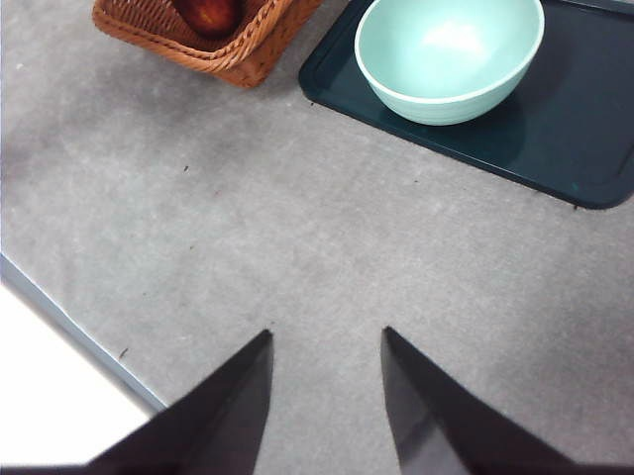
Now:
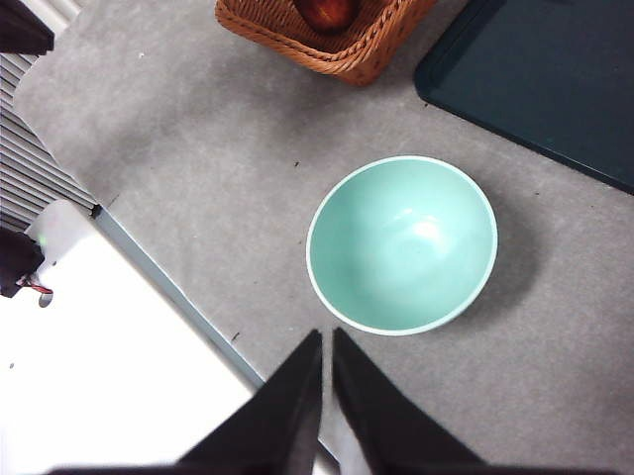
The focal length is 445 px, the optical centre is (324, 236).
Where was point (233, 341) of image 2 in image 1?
[121, 358]
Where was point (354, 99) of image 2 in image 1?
[242, 101]
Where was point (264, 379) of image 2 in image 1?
[155, 395]
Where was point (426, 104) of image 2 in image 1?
[312, 103]
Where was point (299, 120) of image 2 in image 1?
[188, 124]
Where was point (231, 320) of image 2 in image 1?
[118, 336]
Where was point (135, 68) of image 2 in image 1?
[13, 81]
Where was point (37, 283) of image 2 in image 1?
out of view
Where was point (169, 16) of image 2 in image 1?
[51, 27]
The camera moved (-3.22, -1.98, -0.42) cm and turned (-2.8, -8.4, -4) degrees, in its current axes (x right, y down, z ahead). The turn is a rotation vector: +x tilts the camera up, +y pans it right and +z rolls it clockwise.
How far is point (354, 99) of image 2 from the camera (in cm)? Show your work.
Same point in image 1: (242, 101)
Lens distortion: small
With the camera's turn undone = (242, 101) rotated by (2.8, 8.4, 4) degrees = (318, 76)
Shift in x = 318 - 354 = -36 px
Pixels from centre = 318 - 324 = -6 px
Depth = (focal length * move right - pixels from centre * move ahead) / shift = (445 * (-3.22) - (-6) * (-0.42)) / (-36) = (-1432.9 - 2.52) / (-36) = -1435.42 / (-36) = 39.9 cm
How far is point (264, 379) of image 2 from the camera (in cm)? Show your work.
Same point in image 1: (155, 395)
Lens distortion: small
With the camera's turn undone = (155, 395) rotated by (2.8, 8.4, 4) degrees = (219, 355)
Shift in x = 219 - 264 = -45 px
Pixels from centre = 219 - 324 = -105 px
Depth = (focal length * move right - pixels from centre * move ahead) / shift = (445 * (-3.22) - (-105) * (-0.42)) / (-45) = (-1432.9 - 44.1) / (-45) = -1477 / (-45) = 32.8 cm
